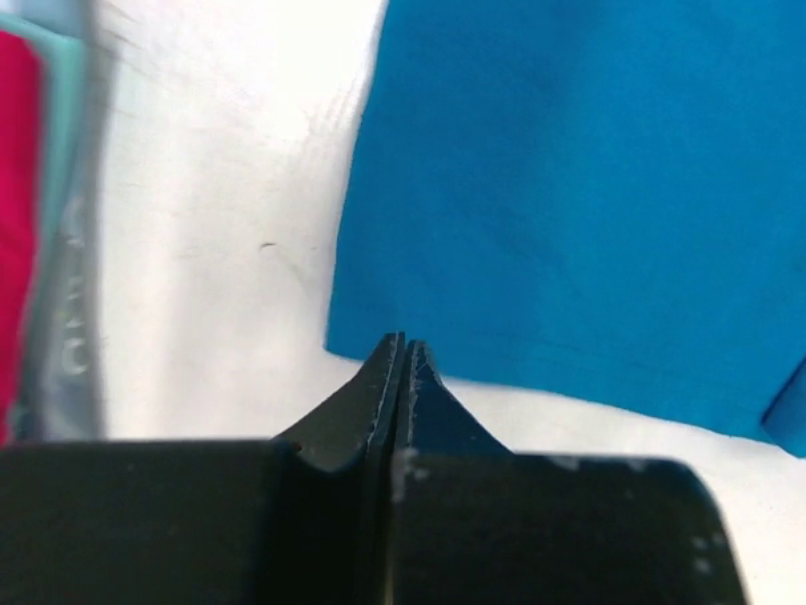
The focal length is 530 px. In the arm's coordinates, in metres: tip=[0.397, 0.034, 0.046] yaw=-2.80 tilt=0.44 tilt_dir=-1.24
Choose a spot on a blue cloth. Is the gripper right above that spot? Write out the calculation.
Blue cloth: at (600, 197)
Spot straight below the gripper: (409, 299)
Error right in the image ≈ 0.060 m
Error up in the image ≈ 0.035 m
Image right, in the arm's axes = (cos(yaw), sin(yaw)) = (cos(-2.80), sin(-2.80)) = (-0.942, -0.335)
Image up, in the arm's axes = (-sin(yaw), cos(yaw)) = (0.335, -0.942)
Move = error right × image right + error up × image up = 0.060 × (-0.942, -0.335) + 0.035 × (0.335, -0.942) = (-0.045, -0.053) m
Goal = tip + move = (0.397, 0.034) + (-0.045, -0.053) = (0.352, -0.019) m
Distance to move = √((-0.045)² + (-0.053)²) = 0.070 m
Lined up (within 0.02 m)? 0.070 ≥ 0.02, so no
